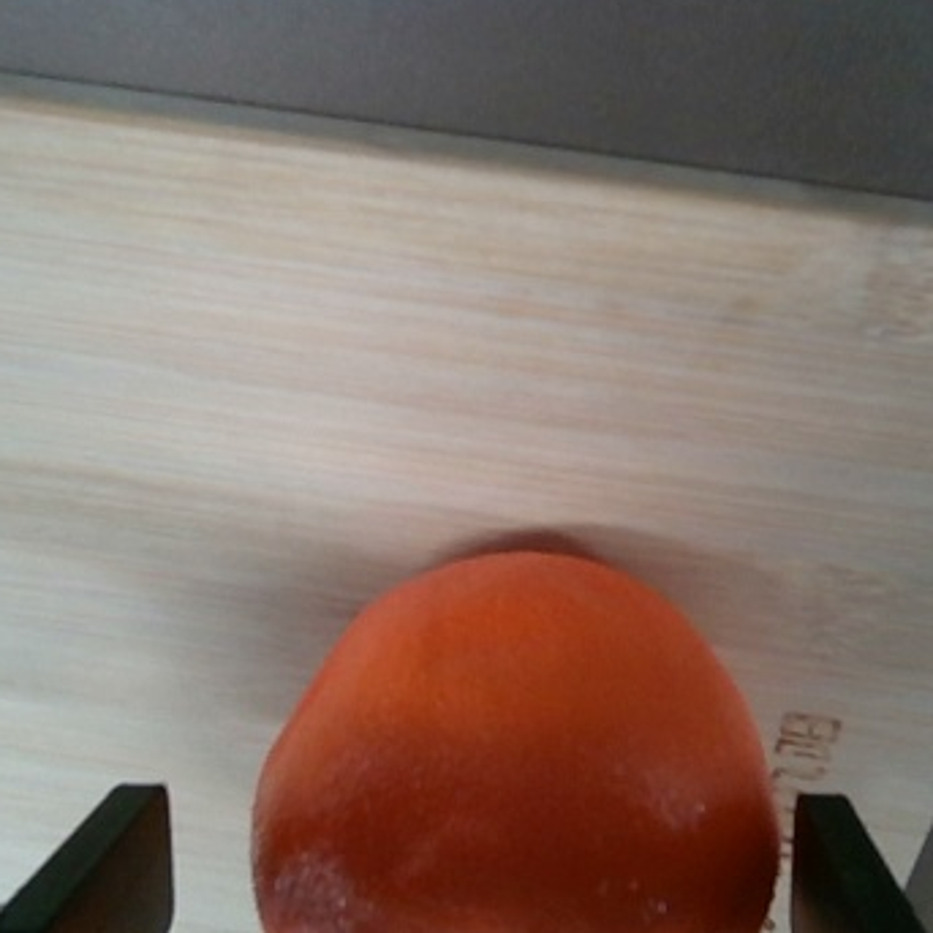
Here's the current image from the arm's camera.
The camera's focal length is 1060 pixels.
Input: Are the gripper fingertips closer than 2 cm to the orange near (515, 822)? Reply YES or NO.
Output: NO
